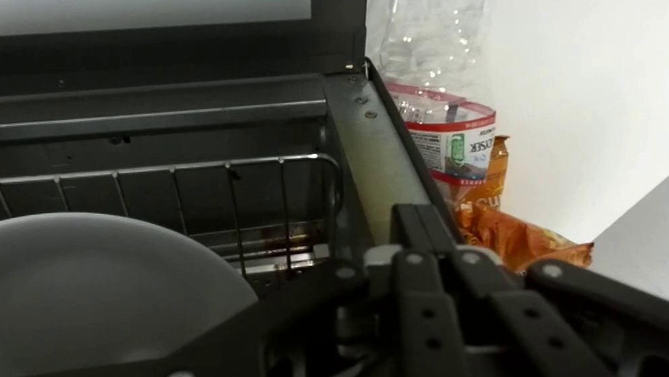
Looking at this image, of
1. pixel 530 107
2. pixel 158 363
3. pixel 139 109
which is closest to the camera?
pixel 158 363

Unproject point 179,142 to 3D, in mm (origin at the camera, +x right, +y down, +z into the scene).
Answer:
(-81, -24, 255)

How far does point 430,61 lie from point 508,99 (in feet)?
0.213

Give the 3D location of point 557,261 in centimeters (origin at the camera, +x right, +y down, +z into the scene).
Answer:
(5.7, 1.9, 12.6)

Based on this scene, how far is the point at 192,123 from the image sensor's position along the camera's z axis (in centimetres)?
24.6

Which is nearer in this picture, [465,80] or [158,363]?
[158,363]

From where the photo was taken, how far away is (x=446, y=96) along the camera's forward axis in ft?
1.034

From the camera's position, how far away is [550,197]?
1.277ft

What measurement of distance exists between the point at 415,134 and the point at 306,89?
71 mm

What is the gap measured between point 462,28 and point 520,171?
126 millimetres

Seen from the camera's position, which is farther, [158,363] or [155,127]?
[155,127]

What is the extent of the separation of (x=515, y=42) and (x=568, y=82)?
53 millimetres

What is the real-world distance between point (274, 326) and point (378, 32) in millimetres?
228

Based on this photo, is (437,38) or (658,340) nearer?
(658,340)

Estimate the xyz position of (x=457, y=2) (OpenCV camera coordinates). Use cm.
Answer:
(7.2, -10.9, 28.7)

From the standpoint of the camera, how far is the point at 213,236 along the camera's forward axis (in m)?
0.284

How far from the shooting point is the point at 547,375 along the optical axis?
0.269 ft

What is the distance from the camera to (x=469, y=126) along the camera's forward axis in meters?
0.282

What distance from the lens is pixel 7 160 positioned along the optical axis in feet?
0.808

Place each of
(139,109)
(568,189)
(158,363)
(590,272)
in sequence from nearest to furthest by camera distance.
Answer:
(158,363) < (590,272) < (139,109) < (568,189)

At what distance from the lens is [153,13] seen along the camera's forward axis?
26.3cm

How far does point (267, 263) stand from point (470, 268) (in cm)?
19.0

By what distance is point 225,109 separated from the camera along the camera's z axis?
246 mm
